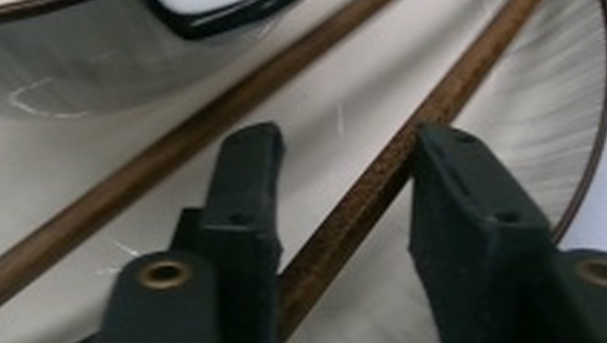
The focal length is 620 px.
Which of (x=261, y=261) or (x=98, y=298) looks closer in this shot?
(x=261, y=261)

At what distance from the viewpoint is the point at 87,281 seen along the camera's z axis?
0.129 m

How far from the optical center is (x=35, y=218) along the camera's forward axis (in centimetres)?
14.3

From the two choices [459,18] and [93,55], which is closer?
[93,55]

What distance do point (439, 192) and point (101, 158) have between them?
92 millimetres

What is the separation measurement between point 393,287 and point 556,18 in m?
0.069

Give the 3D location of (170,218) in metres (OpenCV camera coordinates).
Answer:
(-0.029, 0.010, 0.133)

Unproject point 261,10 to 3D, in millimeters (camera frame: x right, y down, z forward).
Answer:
(-4, -16, 60)

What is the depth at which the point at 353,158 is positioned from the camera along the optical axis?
143mm

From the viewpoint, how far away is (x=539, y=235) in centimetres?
7.2

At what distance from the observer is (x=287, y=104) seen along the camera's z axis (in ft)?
0.496

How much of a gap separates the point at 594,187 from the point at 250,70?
85 millimetres

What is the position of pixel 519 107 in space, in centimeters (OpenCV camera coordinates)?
(4.7, -1.4, 13.8)

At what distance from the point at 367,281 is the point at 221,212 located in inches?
2.38

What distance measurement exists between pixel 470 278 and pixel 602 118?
56mm

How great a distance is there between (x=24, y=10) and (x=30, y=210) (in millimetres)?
73

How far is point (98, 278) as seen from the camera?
12.9 centimetres

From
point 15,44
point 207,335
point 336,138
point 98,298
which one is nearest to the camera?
point 207,335

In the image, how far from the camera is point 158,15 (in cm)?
6.2

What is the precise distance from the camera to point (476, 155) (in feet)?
0.293

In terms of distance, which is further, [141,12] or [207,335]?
[141,12]

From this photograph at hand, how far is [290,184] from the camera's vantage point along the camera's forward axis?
0.466 ft

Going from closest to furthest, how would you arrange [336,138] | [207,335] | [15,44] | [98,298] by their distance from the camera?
1. [207,335]
2. [15,44]
3. [98,298]
4. [336,138]
